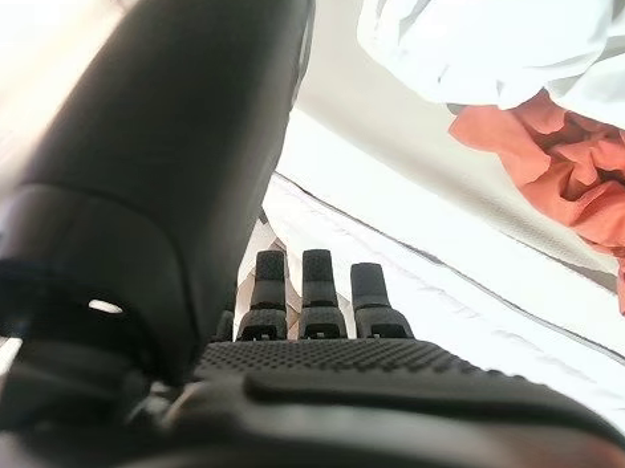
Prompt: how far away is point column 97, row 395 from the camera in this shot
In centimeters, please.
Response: 4.8 cm

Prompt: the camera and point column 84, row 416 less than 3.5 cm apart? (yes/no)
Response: no

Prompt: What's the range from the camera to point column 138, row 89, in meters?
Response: 0.053 m

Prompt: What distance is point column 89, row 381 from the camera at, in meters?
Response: 0.048 m

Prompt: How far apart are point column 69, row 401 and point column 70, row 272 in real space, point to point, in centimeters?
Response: 1.8 cm

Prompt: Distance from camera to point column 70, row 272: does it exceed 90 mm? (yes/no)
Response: no

